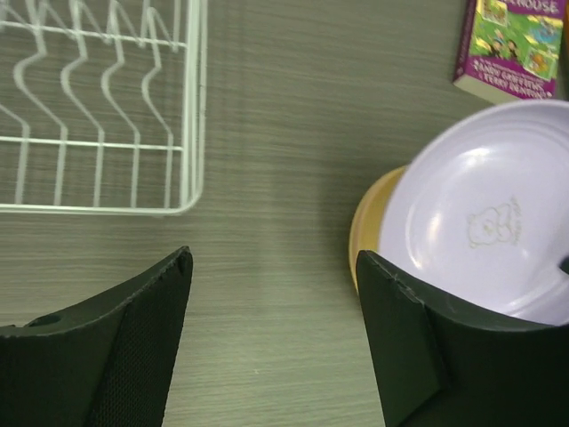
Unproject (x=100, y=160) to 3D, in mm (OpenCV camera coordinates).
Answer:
(-173, -51, 324)

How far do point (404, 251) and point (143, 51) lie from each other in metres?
0.320

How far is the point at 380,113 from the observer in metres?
0.412

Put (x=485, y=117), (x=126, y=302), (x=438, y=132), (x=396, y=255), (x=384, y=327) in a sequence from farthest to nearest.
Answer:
(x=438, y=132)
(x=396, y=255)
(x=485, y=117)
(x=384, y=327)
(x=126, y=302)

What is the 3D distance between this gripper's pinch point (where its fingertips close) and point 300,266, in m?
0.208

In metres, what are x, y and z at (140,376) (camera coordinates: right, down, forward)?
(-0.039, 0.043, 0.092)

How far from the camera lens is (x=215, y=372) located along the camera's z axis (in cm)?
31.6

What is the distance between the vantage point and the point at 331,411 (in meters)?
0.334

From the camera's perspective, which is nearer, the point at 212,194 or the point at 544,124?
the point at 544,124

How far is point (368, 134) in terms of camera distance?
0.403m

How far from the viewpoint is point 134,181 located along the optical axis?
1.080 feet

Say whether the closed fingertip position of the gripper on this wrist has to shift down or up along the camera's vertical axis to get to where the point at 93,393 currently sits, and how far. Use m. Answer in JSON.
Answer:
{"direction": "down", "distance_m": 0.017}

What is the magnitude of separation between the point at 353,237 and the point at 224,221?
12.8 centimetres

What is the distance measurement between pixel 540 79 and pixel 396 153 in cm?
23.4

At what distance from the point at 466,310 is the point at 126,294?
0.087m

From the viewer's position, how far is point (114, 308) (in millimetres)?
84

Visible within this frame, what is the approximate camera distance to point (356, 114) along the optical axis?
404mm

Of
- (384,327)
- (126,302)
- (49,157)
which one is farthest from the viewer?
(49,157)

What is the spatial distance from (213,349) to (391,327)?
0.825ft

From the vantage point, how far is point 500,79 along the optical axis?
1.439 feet

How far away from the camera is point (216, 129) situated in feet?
1.180

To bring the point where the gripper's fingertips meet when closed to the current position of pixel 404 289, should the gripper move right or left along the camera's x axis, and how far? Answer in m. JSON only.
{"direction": "right", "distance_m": 0.037}

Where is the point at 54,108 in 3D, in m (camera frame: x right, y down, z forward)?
(-0.216, -0.100, 0.323)

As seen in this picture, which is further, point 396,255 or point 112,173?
point 112,173

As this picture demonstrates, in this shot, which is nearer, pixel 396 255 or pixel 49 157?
pixel 396 255

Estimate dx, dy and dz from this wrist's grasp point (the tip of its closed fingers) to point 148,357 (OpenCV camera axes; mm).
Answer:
(-36, 22, -51)

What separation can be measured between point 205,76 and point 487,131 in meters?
0.272
